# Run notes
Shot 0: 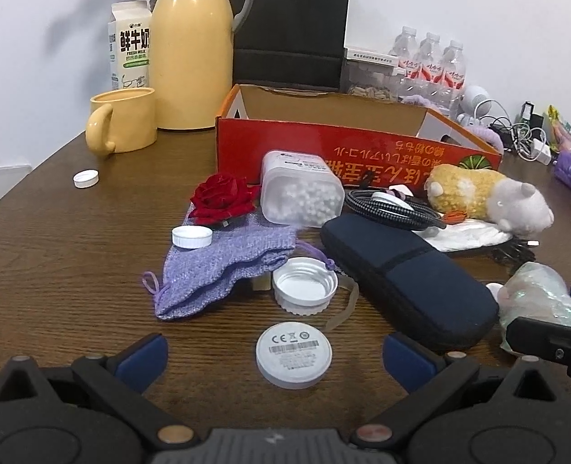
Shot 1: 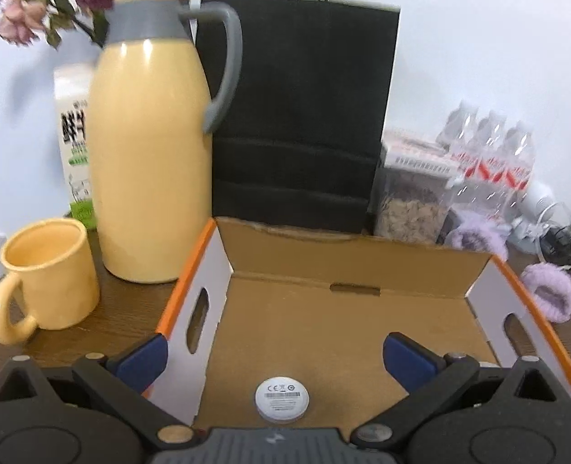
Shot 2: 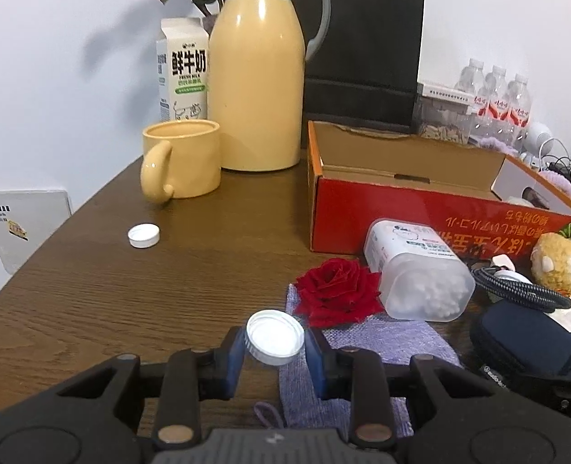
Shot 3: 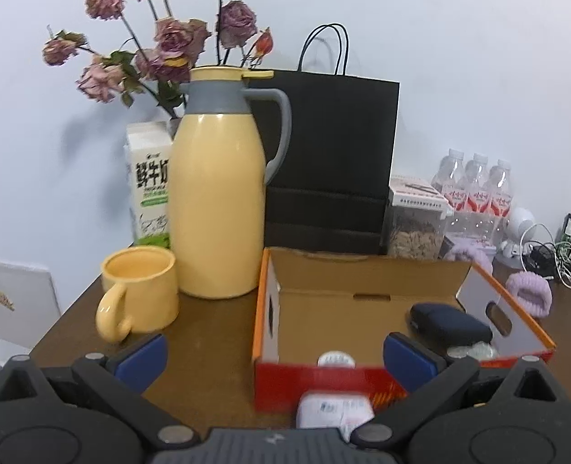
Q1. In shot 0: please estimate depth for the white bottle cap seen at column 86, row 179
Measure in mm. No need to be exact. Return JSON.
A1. {"value_mm": 330}

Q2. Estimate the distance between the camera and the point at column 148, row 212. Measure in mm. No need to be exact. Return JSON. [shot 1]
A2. {"value_mm": 315}

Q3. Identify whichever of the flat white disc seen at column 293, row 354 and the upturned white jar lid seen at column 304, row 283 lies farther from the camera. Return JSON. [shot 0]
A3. {"value": "upturned white jar lid"}

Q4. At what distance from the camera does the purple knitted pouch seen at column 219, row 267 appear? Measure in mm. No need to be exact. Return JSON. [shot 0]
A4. {"value_mm": 180}

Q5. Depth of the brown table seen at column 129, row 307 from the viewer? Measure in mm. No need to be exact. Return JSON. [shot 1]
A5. {"value_mm": 315}

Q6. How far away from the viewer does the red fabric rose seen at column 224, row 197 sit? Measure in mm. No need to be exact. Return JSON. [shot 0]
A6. {"value_mm": 261}

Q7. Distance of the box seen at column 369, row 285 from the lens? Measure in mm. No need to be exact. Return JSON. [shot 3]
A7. {"value_mm": 489}

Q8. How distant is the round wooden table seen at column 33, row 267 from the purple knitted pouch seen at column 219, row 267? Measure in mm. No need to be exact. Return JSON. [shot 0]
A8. {"value_mm": 170}

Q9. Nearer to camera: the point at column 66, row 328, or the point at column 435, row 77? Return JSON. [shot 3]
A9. {"value": "point at column 66, row 328"}

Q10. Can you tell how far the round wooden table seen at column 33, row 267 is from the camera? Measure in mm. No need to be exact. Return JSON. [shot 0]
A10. {"value_mm": 216}

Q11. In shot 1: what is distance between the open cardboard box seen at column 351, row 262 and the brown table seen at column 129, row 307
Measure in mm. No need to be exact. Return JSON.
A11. {"value_mm": 243}

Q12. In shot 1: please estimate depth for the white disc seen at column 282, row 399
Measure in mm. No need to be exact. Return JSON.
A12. {"value_mm": 233}

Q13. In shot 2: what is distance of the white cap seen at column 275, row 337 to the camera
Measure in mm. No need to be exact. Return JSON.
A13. {"value_mm": 148}

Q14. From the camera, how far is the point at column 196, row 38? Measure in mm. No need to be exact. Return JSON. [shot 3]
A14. {"value_mm": 411}

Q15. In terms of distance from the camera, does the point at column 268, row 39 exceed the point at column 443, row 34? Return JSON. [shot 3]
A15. {"value": false}

